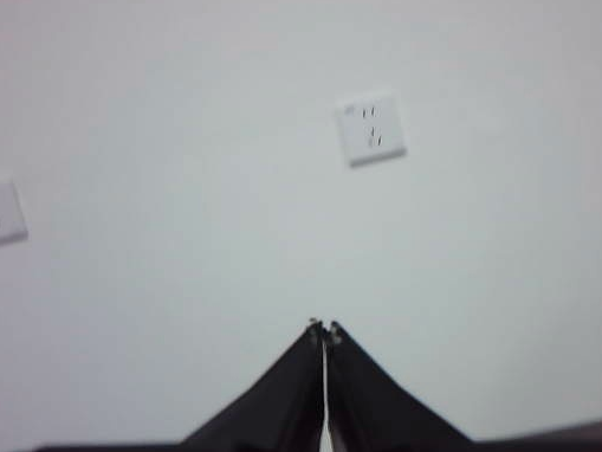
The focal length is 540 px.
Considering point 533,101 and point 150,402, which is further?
point 150,402

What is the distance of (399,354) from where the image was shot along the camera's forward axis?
31.24 inches

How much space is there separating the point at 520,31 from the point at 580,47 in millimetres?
89

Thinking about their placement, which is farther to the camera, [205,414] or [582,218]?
[205,414]

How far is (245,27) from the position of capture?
768mm

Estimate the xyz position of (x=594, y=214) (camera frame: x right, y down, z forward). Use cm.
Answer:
(43.1, -1.7, 77.5)

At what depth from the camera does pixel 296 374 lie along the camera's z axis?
10.1 cm

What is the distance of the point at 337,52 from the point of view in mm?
766

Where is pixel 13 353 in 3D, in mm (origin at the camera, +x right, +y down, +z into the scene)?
(-426, 189, 820)

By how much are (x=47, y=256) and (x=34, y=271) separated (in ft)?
0.099

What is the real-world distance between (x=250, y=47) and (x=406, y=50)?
0.222 metres

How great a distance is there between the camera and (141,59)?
30.57 inches

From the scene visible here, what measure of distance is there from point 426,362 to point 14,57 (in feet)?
2.421

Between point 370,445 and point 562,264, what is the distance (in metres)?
0.800

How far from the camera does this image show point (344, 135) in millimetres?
778

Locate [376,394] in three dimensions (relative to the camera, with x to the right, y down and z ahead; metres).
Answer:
(0.013, 0.029, 0.092)

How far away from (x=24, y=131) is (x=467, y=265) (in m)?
0.669

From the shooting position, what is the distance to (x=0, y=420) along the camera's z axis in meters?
0.824

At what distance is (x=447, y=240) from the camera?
78.2 cm

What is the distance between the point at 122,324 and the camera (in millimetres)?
818
